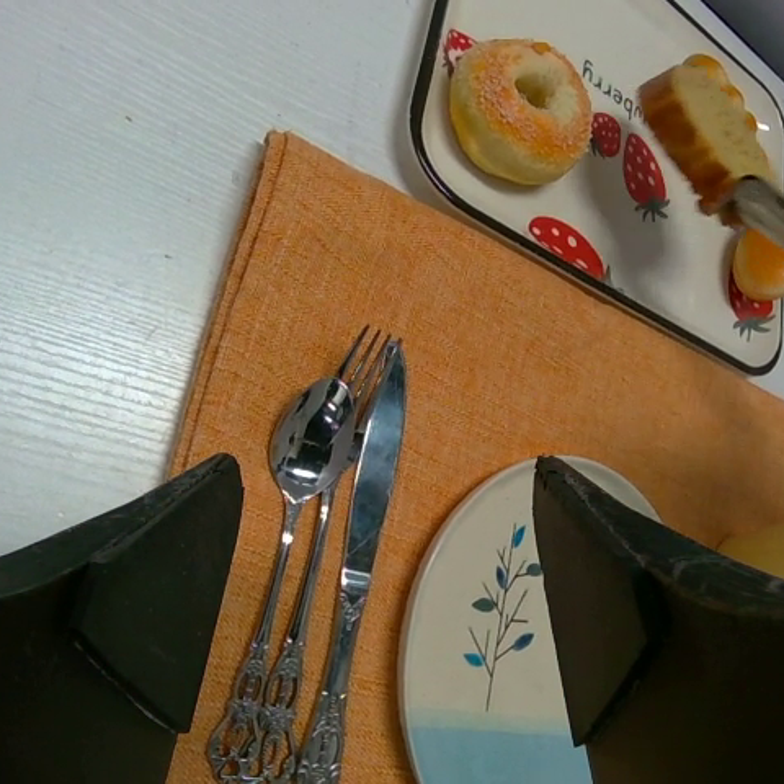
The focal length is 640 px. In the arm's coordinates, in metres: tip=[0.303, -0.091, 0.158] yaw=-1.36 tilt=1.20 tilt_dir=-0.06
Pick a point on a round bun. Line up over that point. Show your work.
Round bun: at (520, 102)
Going straight down, the gripper lands at: (205, 501)
Gap right in the image ≈ 0.138 m
Gap up in the image ≈ 0.216 m
Image right, in the arm's axes = (cos(yaw), sin(yaw)) = (cos(-1.36), sin(-1.36)) = (0.209, -0.978)
Image up, in the arm's axes = (-sin(yaw), cos(yaw)) = (0.978, 0.209)
Move = gap right * image right + gap up * image up = 0.138 * (0.209, -0.978) + 0.216 * (0.978, 0.209) = (0.240, -0.090) m
Target = tip + move = (0.303, -0.091) + (0.240, -0.090) = (0.543, -0.181) m
Distance to move = sqrt(0.240^2 + (-0.090)^2) = 0.256 m
Already lined up (within 0.02 m)? 0.256 >= 0.02, so no
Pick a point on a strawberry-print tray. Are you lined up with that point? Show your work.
Strawberry-print tray: at (621, 227)
Going straight down, the gripper lands at: (205, 501)
Gap right in the image ≈ 0.263 m
Gap up in the image ≈ 0.194 m
Image right, in the arm's axes = (cos(yaw), sin(yaw)) = (cos(-1.36), sin(-1.36)) = (0.209, -0.978)
Image up, in the arm's axes = (-sin(yaw), cos(yaw)) = (0.978, 0.209)
Move = gap right * image right + gap up * image up = 0.263 * (0.209, -0.978) + 0.194 * (0.978, 0.209) = (0.245, -0.217) m
Target = tip + move = (0.303, -0.091) + (0.245, -0.217) = (0.548, -0.308) m
Distance to move = sqrt(0.245^2 + (-0.217)^2) = 0.327 m
Lined up (within 0.02 m)? 0.327 >= 0.02, so no
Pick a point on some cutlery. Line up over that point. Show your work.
Cutlery: at (381, 445)
Going straight down, the gripper lands at: (205, 501)
Gap right in the image ≈ 0.079 m
Gap up in the image ≈ 0.030 m
Image right, in the arm's axes = (cos(yaw), sin(yaw)) = (cos(-1.36), sin(-1.36)) = (0.209, -0.978)
Image up, in the arm's axes = (-sin(yaw), cos(yaw)) = (0.978, 0.209)
Move = gap right * image right + gap up * image up = 0.079 * (0.209, -0.978) + 0.030 * (0.978, 0.209) = (0.046, -0.071) m
Target = tip + move = (0.303, -0.091) + (0.046, -0.071) = (0.349, -0.162) m
Distance to move = sqrt(0.046^2 + (-0.071)^2) = 0.085 m
Already lined up (within 0.02 m)? 0.085 >= 0.02, so no
